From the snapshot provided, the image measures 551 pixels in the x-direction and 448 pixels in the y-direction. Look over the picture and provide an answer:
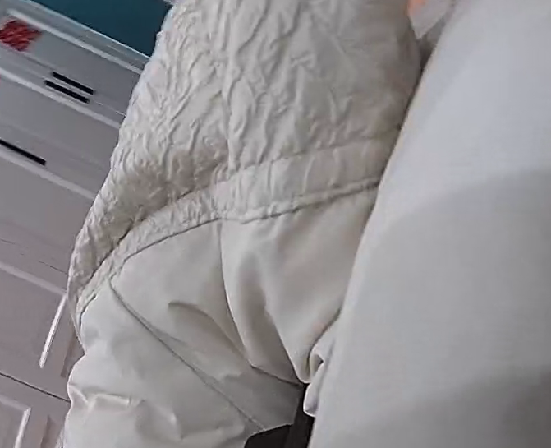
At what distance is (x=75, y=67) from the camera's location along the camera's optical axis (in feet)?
6.860

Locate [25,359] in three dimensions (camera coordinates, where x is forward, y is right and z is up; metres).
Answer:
(1.369, -0.771, -0.382)

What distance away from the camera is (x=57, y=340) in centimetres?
145.3

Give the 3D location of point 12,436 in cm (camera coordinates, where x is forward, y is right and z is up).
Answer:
(122.8, -77.8, -57.0)

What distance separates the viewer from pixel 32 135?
1799 millimetres

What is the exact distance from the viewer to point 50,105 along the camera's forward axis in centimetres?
191.3

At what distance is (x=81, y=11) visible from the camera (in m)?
2.175

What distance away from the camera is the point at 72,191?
1761 mm

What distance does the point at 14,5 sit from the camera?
2098mm

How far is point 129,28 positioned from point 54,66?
0.397 metres

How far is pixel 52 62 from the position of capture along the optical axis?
2.041m

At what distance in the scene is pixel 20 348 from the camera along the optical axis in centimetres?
137.9

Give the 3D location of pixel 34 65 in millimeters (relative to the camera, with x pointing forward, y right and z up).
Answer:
(1980, -1074, 695)

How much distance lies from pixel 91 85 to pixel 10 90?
373mm
